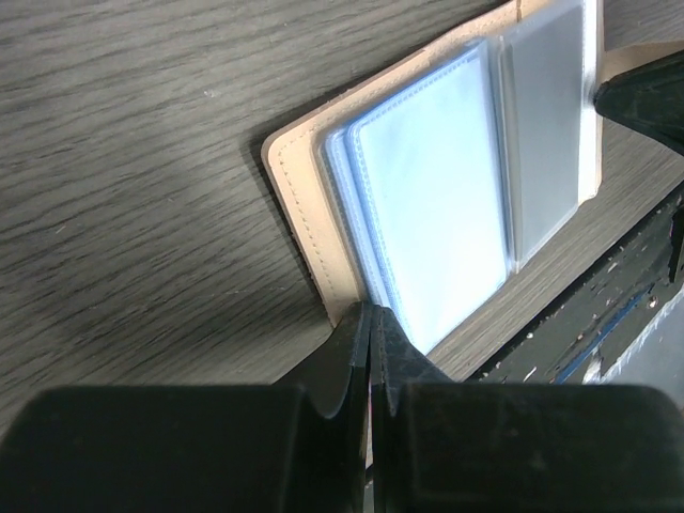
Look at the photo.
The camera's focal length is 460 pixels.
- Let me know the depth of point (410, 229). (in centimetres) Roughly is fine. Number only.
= 14
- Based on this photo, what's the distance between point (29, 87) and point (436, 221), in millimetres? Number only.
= 108
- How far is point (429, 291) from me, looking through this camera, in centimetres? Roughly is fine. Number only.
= 16
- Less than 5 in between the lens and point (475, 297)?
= no
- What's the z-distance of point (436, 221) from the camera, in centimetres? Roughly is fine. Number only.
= 15
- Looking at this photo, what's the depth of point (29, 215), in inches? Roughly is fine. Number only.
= 4
